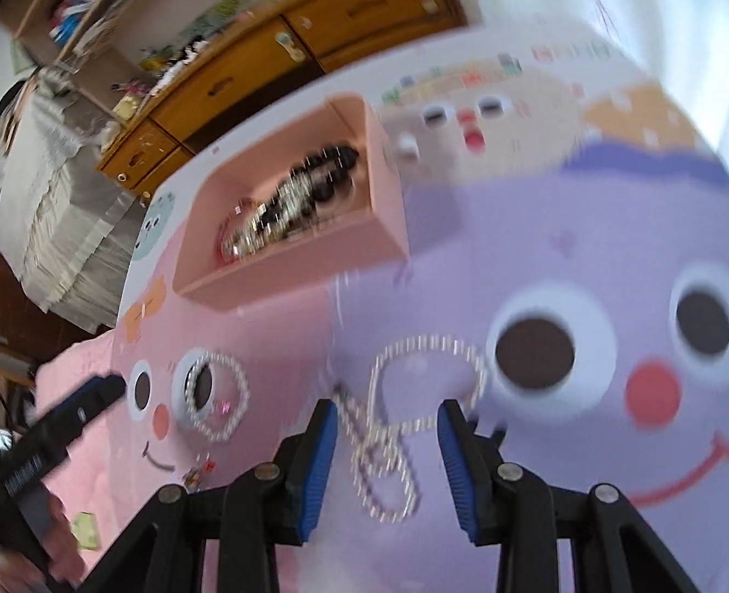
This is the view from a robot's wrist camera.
How far apart are pixel 270,473 and pixel 446,196 in real space, point to point in inches?
7.2 inches
Pixel 167,411 from pixel 603,224, distance in inches?
14.4 inches
Compute the depth difference, pixel 446,196 minus pixel 603,224. Report lengths in inches.
2.1 inches
